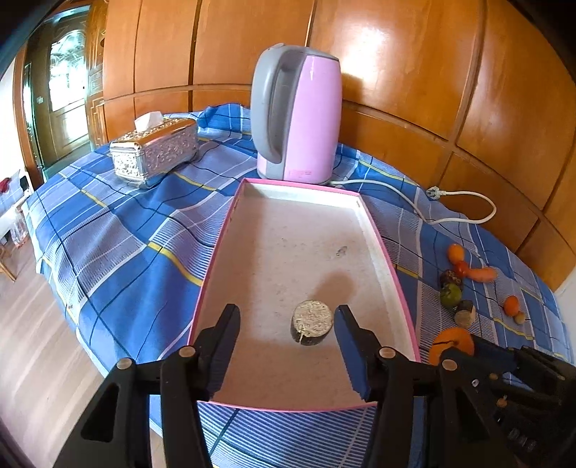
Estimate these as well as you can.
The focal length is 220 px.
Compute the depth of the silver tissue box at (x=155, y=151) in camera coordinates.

Close to 31.6 centimeters.

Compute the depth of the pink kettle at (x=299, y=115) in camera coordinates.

Close to 27.7 centimeters.

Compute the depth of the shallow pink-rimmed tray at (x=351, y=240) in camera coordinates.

Close to 29.0 centimeters.

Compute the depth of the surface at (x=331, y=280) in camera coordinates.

Close to 23.7 centimeters.

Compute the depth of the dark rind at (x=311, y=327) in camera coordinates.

Close to 16.7 centimeters.

